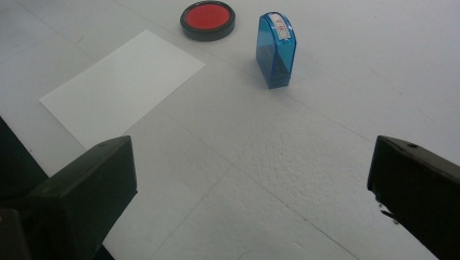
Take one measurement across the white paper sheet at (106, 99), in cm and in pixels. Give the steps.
Real span ≈ 14.6 cm
Edges: (65, 127), (181, 51)
Span in the image = √((181 - 65)² + (127 - 51)²) = 139 px
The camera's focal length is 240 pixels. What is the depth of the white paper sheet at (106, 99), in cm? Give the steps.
Distance = focal length × real span / span in the image = 240 × 14.6 / 139 = 25.2 cm
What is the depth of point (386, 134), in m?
0.21
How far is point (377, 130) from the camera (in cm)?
20.9
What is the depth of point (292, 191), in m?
0.18
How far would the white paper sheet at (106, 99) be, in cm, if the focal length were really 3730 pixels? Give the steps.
Distance = focal length × real span / span in the image = 3730 × 14.6 / 139 = 391.8 cm
